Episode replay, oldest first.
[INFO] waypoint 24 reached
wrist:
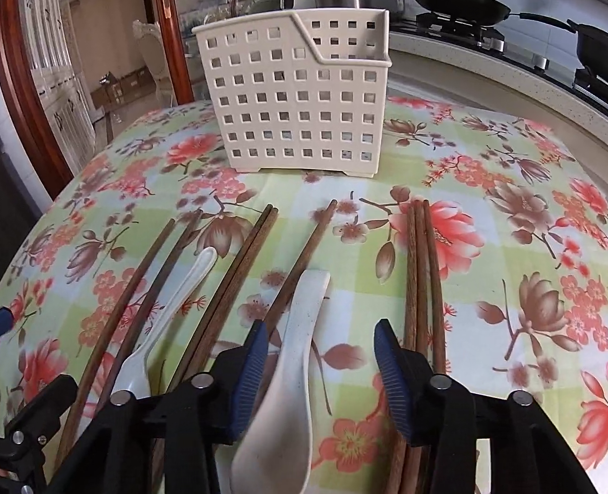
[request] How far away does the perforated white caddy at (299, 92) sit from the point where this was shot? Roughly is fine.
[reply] 20 centimeters.
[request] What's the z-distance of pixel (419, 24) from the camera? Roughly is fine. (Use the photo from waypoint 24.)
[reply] 57 centimeters.
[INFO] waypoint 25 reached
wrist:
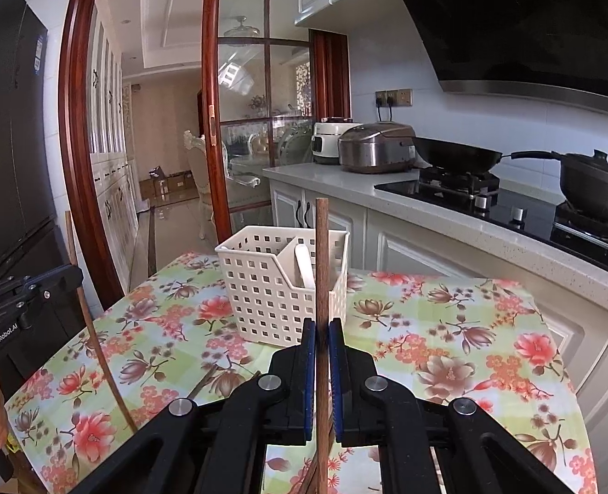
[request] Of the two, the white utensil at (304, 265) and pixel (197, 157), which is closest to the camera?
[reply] The white utensil at (304, 265).
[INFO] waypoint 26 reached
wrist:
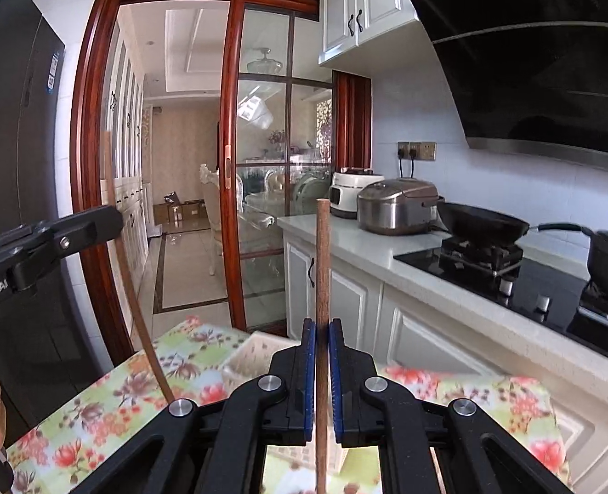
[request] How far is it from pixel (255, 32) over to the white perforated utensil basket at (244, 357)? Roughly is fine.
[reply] 165 centimeters.
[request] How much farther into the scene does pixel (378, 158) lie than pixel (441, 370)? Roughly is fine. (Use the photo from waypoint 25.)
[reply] 76 centimeters.
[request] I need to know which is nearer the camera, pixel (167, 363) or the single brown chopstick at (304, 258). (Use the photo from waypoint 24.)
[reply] Pixel (167, 363).
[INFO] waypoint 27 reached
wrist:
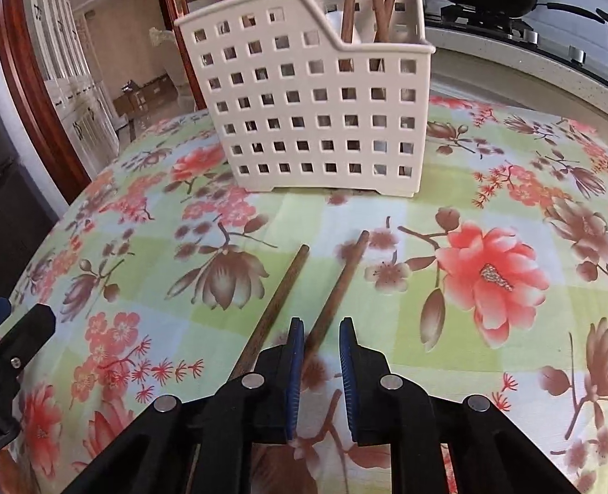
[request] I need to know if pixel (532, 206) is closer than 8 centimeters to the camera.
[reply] No.
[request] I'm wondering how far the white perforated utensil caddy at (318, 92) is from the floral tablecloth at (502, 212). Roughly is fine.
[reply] 15 centimeters.
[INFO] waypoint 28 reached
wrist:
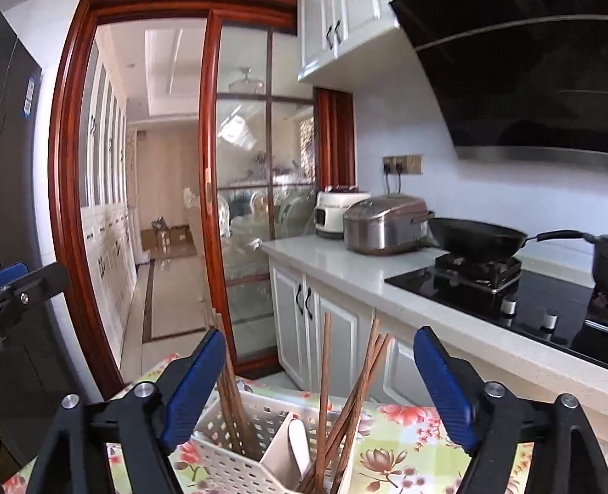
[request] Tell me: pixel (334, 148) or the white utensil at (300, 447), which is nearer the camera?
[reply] The white utensil at (300, 447).
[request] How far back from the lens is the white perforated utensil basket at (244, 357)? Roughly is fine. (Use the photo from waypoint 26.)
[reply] 32 centimeters.
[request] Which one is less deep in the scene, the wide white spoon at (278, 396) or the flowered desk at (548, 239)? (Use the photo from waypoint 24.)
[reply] The wide white spoon.
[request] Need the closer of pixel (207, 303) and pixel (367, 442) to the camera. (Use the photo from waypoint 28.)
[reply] Pixel (367, 442).
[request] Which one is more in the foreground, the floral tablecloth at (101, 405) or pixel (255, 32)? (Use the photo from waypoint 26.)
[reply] The floral tablecloth at (101, 405).
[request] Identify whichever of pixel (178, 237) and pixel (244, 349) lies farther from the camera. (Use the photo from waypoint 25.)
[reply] Pixel (178, 237).
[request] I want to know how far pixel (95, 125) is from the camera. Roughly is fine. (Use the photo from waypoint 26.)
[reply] 102 centimeters.
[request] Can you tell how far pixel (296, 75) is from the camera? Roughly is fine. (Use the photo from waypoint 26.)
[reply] 142 centimeters.
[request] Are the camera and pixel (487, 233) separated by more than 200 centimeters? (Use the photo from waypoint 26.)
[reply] No.
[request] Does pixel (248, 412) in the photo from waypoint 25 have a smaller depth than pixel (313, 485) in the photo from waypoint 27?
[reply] Yes.
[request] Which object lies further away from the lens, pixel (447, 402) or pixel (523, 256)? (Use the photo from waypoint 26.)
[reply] Pixel (523, 256).
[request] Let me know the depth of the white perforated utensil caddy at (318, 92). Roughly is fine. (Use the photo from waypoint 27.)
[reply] 15 centimeters.
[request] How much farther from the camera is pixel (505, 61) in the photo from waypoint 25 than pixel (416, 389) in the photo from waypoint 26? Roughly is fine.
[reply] 19 centimeters.
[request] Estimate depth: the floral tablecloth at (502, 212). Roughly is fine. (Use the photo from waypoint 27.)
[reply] 17 centimeters.
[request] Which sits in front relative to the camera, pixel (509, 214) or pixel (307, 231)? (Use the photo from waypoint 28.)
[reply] Pixel (509, 214).
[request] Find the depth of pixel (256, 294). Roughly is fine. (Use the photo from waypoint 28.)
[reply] 159 centimeters.
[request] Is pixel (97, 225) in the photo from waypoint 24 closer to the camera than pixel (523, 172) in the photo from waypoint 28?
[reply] Yes.
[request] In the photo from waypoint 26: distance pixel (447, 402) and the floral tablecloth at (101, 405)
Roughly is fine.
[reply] 59 centimeters.
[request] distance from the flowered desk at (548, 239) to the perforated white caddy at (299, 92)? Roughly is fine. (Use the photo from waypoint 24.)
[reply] 25 centimeters.
